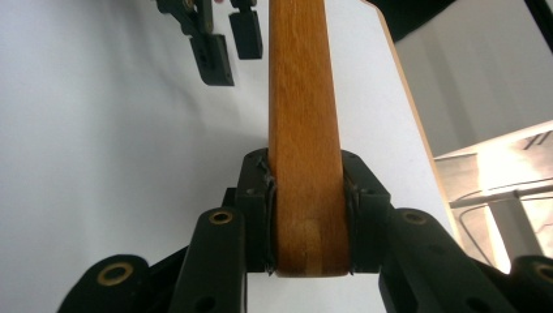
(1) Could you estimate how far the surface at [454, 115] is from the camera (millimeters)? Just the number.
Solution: 1596
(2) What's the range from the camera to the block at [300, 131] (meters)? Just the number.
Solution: 0.09
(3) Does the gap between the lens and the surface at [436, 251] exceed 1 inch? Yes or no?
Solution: Yes
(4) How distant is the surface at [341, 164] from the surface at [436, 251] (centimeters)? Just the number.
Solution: 4
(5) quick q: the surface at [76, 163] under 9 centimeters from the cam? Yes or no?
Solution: No
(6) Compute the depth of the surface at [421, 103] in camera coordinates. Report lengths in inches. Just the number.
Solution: 68
